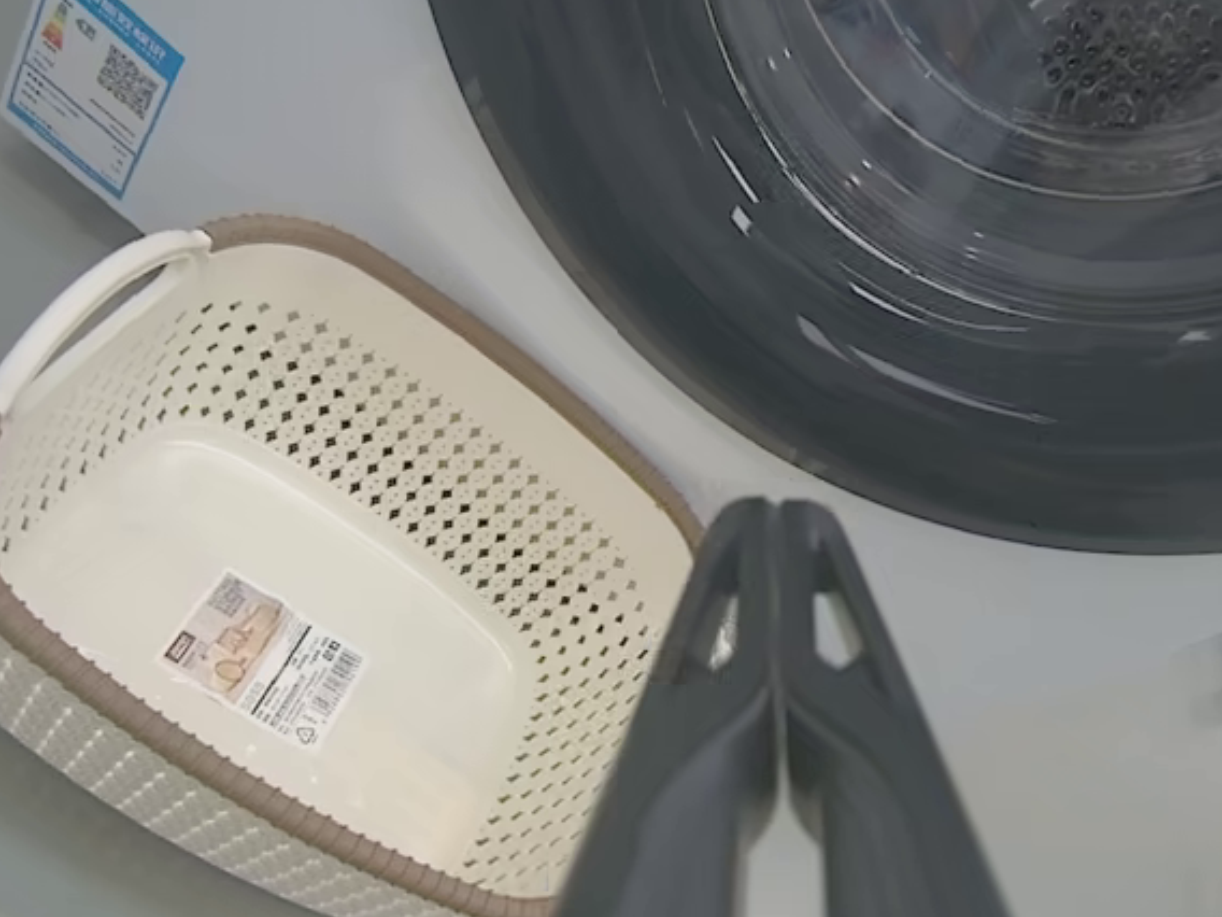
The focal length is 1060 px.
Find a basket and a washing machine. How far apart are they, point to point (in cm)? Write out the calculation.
Basket: pixel (319, 547), depth ≈ 53.1 cm
Washing machine: pixel (1180, 63), depth ≈ 39.7 cm
Difference in the image plane ≈ 43.2 cm
Depth difference = 53.1 − 39.7 = 13.4 cm
Total distance = √(difference in the image plane² + depth difference²) = √(43.2² + 13.4²) = 45.2 cm
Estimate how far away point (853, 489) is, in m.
0.461
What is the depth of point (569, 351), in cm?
49.8
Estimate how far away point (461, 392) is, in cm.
50.6
